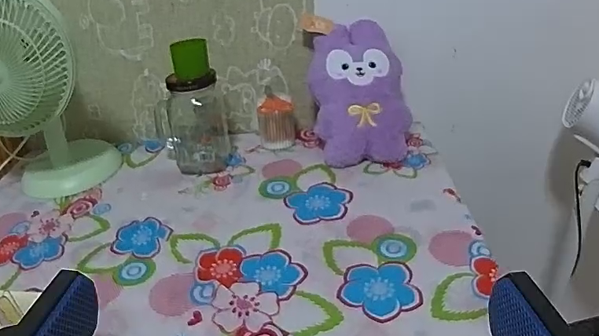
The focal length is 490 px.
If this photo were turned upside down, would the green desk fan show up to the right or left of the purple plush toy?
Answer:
Right
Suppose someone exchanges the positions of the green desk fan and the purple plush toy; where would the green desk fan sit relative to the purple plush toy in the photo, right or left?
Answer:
Right
